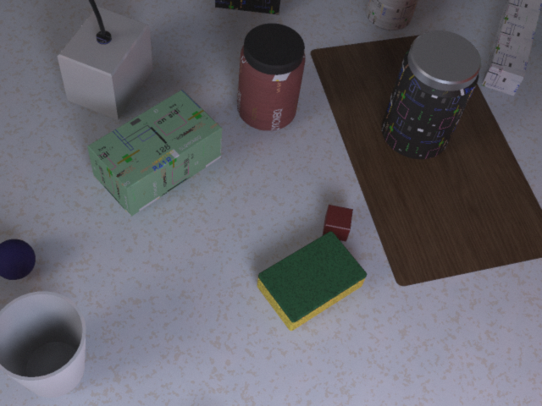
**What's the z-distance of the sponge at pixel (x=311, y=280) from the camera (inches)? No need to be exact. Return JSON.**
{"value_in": 30}

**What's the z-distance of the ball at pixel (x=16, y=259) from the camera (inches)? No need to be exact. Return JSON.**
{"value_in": 29}

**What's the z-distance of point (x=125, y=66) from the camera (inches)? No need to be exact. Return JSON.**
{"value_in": 34}

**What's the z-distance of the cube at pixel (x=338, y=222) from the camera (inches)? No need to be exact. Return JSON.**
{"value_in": 32}

